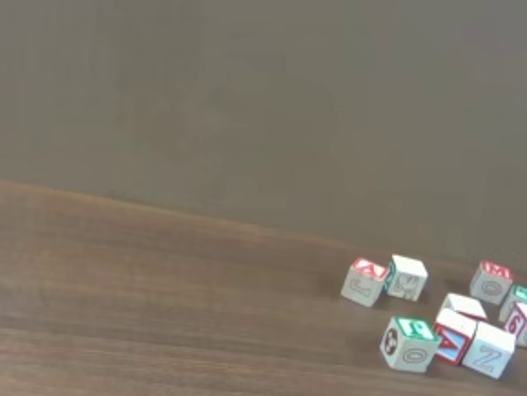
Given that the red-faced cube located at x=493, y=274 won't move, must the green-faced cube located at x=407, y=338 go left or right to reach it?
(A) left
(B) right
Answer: (B) right
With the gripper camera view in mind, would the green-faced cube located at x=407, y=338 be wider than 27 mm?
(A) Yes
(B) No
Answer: (A) Yes
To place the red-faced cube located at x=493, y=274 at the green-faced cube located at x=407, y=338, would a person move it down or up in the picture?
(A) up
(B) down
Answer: (B) down
